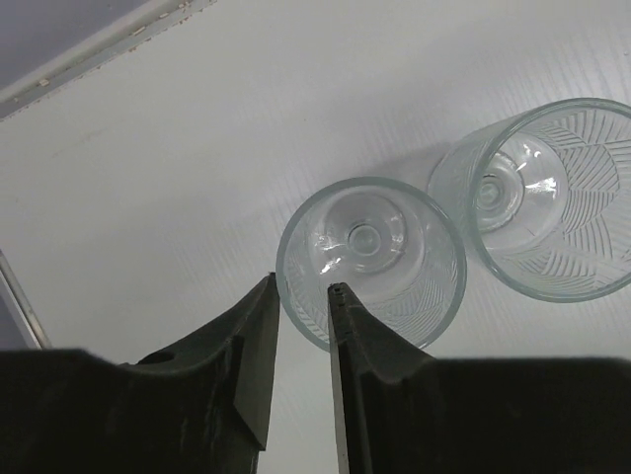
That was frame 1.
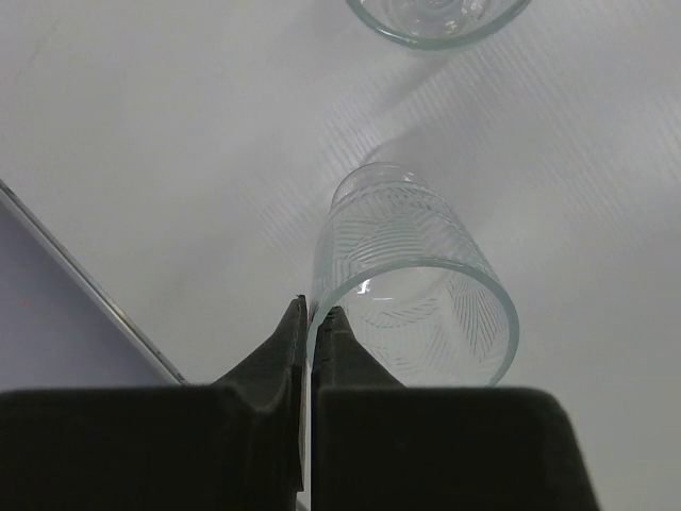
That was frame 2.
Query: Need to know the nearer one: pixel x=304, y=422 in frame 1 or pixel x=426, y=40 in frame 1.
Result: pixel x=426, y=40 in frame 1
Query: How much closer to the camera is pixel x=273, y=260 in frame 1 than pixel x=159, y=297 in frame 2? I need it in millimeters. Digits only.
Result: 76
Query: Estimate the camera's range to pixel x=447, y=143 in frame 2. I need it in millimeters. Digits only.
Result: 243
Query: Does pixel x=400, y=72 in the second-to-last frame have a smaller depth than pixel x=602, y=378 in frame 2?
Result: Yes.
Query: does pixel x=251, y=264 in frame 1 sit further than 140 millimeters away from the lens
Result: Yes.
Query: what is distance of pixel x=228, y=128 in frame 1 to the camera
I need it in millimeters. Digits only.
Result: 248
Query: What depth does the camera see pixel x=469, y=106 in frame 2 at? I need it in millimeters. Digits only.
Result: 233
